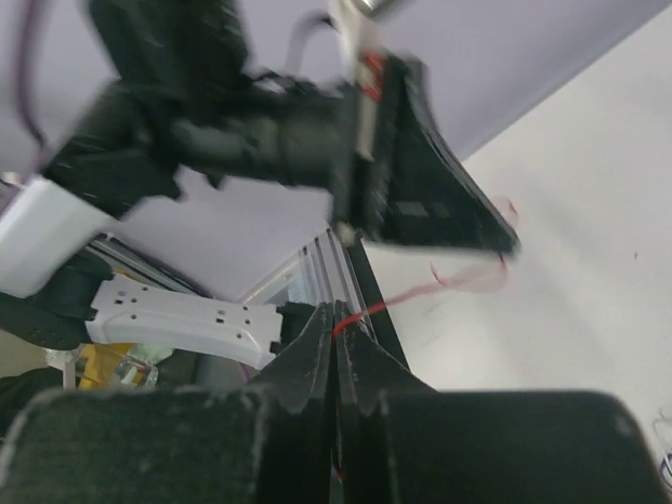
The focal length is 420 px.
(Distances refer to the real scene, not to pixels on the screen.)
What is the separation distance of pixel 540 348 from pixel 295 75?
0.48 m

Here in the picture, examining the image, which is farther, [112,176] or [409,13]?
[409,13]

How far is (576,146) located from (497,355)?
291mm

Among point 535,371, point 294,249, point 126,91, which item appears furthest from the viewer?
point 294,249

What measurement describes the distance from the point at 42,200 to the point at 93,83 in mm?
363

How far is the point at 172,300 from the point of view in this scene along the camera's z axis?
1.483ft

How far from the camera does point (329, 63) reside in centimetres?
61.0

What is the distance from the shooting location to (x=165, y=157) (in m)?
0.25

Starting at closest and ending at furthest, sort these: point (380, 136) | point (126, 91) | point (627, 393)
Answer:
point (380, 136) → point (126, 91) → point (627, 393)

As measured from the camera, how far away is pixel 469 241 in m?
0.24

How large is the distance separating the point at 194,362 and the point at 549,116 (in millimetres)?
732

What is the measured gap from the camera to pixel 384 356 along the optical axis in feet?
0.31

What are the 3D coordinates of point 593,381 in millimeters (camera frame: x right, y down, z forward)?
(237, 119, 382)

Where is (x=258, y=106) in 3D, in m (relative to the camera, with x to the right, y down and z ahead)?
(-0.043, -0.081, 0.236)

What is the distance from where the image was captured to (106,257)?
0.69 m

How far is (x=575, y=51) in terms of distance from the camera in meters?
0.67

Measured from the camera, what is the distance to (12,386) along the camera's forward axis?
178.9cm

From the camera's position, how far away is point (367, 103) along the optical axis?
209mm

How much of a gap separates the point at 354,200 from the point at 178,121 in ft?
0.37

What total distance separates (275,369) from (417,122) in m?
0.17

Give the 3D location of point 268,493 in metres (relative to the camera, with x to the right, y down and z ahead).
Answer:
(-0.006, 0.020, 0.034)
